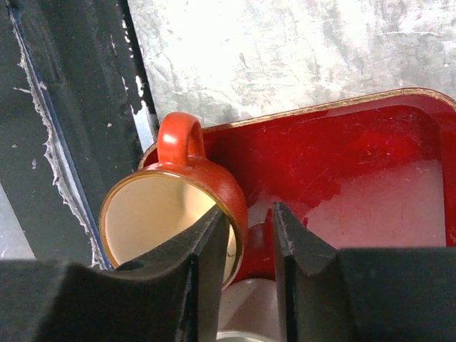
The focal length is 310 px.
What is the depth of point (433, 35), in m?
0.142
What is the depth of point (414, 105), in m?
0.148
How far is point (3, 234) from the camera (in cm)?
21.9
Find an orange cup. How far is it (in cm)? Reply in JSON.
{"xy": [165, 195], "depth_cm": 13.3}
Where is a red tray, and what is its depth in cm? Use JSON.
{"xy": [365, 159], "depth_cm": 16.4}
